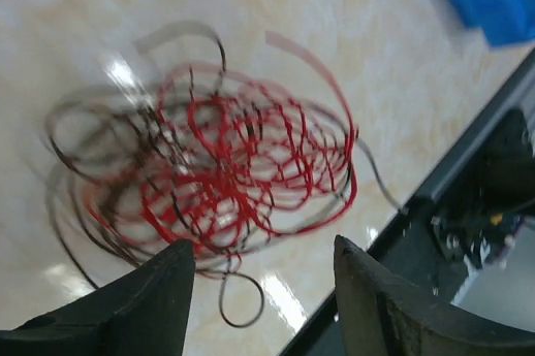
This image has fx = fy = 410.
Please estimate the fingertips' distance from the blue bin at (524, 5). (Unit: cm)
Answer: ~36.5cm
